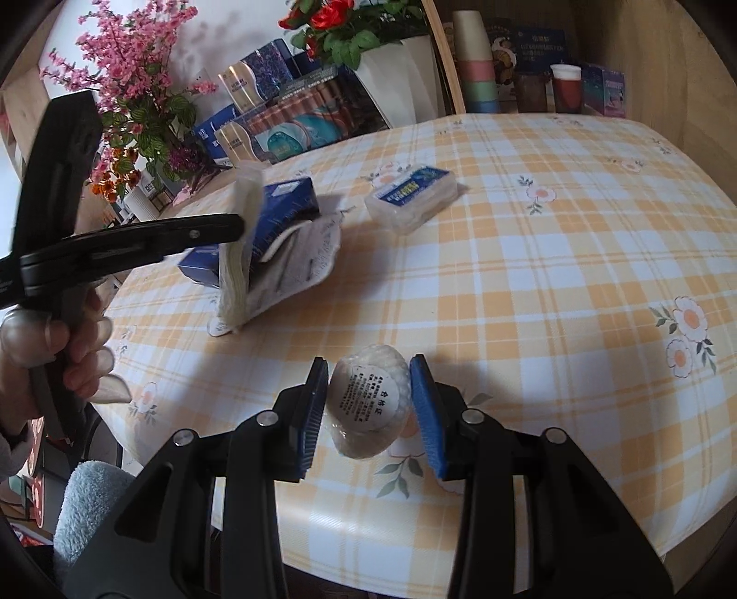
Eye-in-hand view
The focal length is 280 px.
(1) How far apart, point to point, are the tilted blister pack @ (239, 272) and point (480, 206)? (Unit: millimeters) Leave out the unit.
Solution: 210
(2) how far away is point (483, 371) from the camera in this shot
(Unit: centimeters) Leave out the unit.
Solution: 14.4
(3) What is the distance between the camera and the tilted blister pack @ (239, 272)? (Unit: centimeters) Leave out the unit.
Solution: 19.6
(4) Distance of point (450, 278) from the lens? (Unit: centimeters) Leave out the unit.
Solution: 19.3
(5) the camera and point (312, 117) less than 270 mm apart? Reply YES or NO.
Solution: NO
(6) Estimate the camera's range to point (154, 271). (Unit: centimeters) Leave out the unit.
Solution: 43.7
